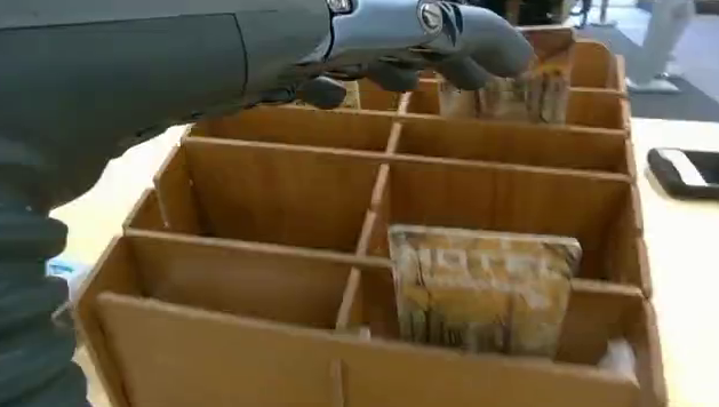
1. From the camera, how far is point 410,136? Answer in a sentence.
Judging by eye, point 410,136 is 219 millimeters from the camera.
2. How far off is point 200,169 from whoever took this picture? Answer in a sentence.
Measured from the camera, point 200,169 is 238 millimeters away.
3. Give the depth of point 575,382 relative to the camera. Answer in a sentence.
The depth of point 575,382 is 143 millimeters.
